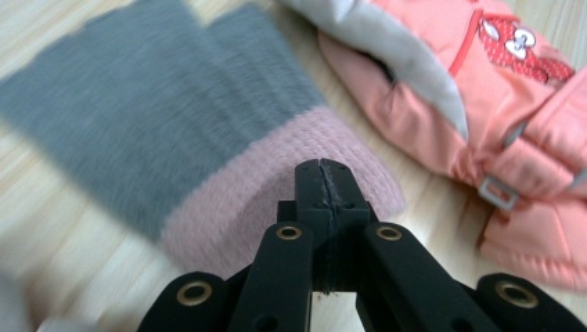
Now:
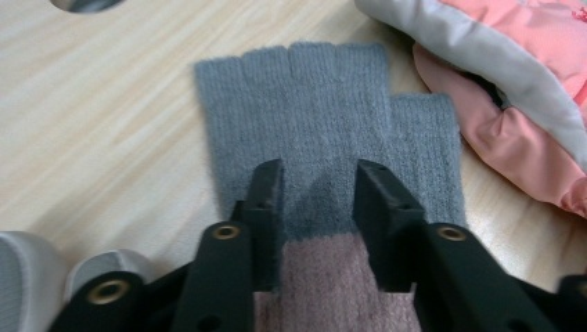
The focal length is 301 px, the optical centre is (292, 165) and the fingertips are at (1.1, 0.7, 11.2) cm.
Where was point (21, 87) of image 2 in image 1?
out of view
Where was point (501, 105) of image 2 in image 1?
[392, 81]
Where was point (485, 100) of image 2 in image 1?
[379, 77]
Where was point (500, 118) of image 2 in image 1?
[392, 93]
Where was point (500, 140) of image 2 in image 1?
[394, 115]
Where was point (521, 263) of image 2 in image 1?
[423, 234]
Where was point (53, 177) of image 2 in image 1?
out of view
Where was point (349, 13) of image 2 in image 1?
[254, 0]
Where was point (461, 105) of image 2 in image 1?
[358, 83]
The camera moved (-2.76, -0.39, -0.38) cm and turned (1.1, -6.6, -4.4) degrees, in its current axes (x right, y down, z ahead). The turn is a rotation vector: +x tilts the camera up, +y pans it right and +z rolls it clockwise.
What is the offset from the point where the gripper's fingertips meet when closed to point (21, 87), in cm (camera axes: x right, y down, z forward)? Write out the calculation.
Match in image 1: out of view, so can't triangulate
Depth ≈ 14.5 cm
Right of the camera ≈ -13.2 cm
Down from the camera ≈ -3.8 cm
Offset = (right, down, depth) − fingertips = (-13.2, -3.8, 14.5) − (1.1, 0.7, 11.2) = (-14.3, -4.5, 3.3) cm
Between the fingers? no
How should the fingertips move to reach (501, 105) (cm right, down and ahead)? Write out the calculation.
Match in image 1: (392, 81)
Lens distortion: small
With the camera's turn undone = (392, 81) rotated by (-1.1, 6.6, 4.4) degrees = (438, 93)
Parallax in x = 438 − 501 = -63 px
Pixels from centre = 438 − 292 = 146 px
Depth = (focal length × move right − pixels from centre × move ahead) ÷ parallax = (301 × (-2.76) − 146 × (-0.38)) ÷ (-63) = (-830.76 − (-55.48)) ÷ (-63) = -775.28 ÷ (-63) = 12.3 cm
Right of the camera ≈ 8.7 cm
Down from the camera ≈ -2.5 cm
Offset = (right, down, depth) − fingertips = (8.7, -2.5, 12.3) − (1.1, 0.7, 11.2) = (7.6, -3.2, 1.1) cm
Between the fingers? no
